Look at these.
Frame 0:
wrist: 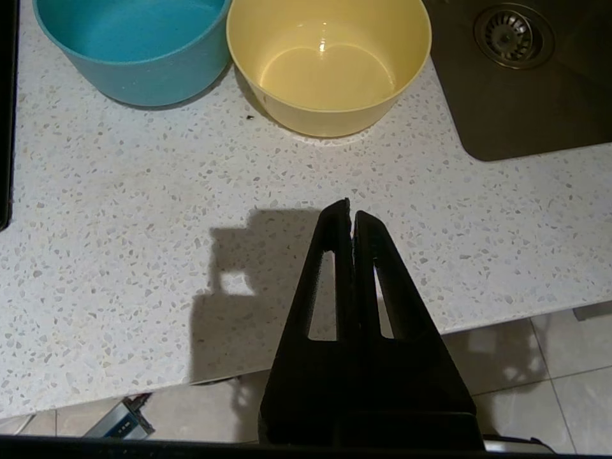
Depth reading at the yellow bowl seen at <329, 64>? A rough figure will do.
30cm
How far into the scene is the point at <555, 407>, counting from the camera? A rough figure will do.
102cm
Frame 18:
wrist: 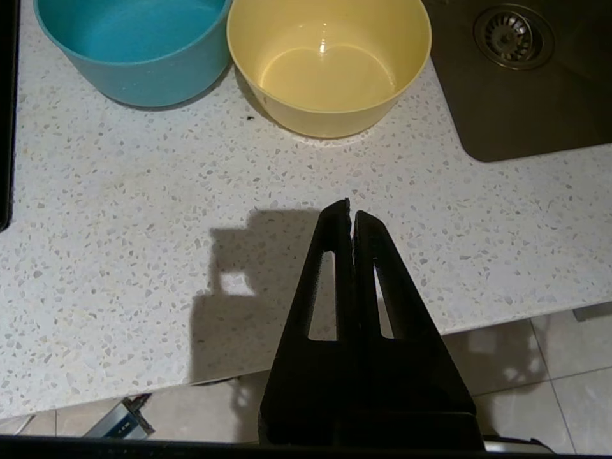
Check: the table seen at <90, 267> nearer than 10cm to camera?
No
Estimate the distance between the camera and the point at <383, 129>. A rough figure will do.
29cm
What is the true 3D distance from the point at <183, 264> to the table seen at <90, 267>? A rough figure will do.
6cm
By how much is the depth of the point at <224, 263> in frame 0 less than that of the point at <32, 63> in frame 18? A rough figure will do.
4cm
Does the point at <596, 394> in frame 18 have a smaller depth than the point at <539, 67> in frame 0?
No
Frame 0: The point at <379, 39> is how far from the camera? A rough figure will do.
29cm
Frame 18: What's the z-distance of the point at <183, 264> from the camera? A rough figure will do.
26cm
